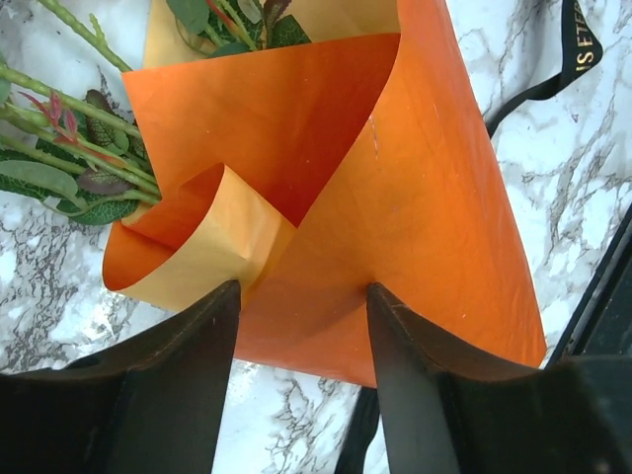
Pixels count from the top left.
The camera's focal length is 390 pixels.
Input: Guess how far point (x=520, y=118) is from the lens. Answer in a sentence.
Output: Its depth is about 307 millimeters.
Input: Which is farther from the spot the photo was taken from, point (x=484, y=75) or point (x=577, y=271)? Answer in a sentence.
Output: Point (x=577, y=271) is further away.
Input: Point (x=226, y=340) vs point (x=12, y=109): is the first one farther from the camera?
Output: nope
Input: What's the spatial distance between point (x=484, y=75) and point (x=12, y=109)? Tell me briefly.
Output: Straight line: 294 millimeters.
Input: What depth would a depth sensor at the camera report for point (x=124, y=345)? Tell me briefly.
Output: 86 millimeters or so.
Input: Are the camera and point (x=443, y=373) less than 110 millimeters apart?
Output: yep
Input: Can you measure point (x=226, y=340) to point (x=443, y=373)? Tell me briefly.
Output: Looks like 86 millimeters.
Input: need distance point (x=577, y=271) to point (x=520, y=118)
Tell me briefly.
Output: Straight line: 154 millimeters.
